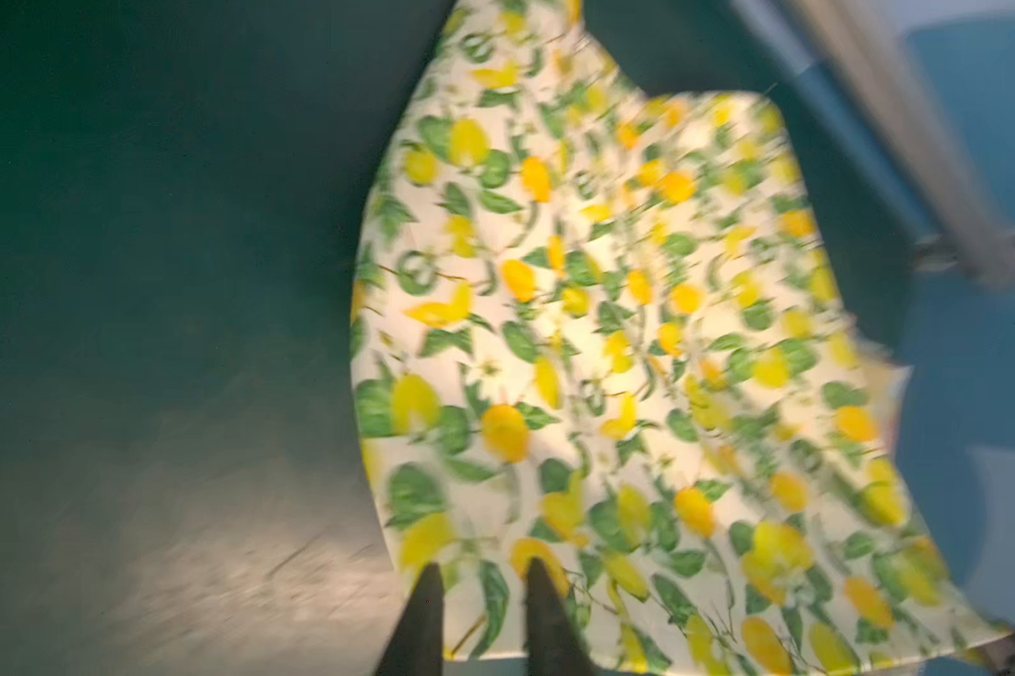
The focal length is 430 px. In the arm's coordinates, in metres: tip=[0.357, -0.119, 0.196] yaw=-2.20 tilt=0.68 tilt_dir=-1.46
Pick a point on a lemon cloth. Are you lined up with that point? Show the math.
Lemon cloth: pixel (613, 398)
Going straight down, the gripper lands at: (370, 435)
Error right in the image ≈ 0.154 m
Error up in the image ≈ -0.010 m (as if seen from straight overhead; perspective puts the point's pixel above the landing spot)
Image right, in the arm's axes = (cos(yaw), sin(yaw)) = (cos(-2.20), sin(-2.20)) = (-0.589, -0.808)
Image up, in the arm's axes = (-sin(yaw), cos(yaw)) = (0.808, -0.589)
Move = error right · image right + error up · image up = 0.154 · (-0.589, -0.808) + (-0.010) · (0.808, -0.589) = (-0.099, -0.119) m
Target = tip + move = (0.357, -0.119) + (-0.099, -0.119) = (0.258, -0.238) m
Length of the move = √((-0.099)² + (-0.119)²) = 0.155 m
Lined up (within 0.02 m)? 0.155 ≥ 0.02, so no
